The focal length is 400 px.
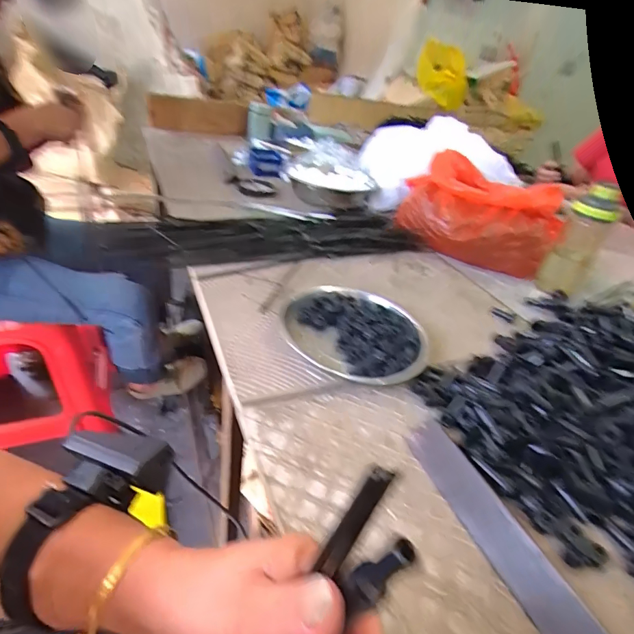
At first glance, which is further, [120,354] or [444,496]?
[120,354]

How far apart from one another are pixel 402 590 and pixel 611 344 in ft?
1.446

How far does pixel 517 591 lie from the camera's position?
29.0cm

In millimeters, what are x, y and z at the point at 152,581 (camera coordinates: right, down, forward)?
(-81, 131, 197)

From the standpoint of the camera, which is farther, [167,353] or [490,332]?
[167,353]

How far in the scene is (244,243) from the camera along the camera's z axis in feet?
2.180

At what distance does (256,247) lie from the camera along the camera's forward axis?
2.171ft

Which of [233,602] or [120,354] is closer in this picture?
[233,602]

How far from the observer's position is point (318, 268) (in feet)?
2.193

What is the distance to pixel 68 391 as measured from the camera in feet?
3.491

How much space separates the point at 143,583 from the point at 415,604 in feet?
0.601

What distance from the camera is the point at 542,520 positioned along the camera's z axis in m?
0.336

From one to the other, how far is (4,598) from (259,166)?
1.078 meters

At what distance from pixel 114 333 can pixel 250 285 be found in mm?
529

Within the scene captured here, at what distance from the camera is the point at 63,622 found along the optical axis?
215 mm

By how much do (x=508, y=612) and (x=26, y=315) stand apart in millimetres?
1020

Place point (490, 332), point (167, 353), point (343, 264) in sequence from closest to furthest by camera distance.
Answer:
point (490, 332) < point (343, 264) < point (167, 353)

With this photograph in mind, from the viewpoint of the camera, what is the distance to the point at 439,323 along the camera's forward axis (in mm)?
629

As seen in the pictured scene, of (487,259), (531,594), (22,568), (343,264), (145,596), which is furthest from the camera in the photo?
(487,259)

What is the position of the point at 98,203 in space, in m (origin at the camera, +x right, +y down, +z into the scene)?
(-1.258, -0.654, 2.301)

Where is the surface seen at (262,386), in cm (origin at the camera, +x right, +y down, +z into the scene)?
(-5.8, 7.4, 42.8)

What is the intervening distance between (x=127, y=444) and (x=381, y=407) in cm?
25.4

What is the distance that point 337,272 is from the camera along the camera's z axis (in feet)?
2.238
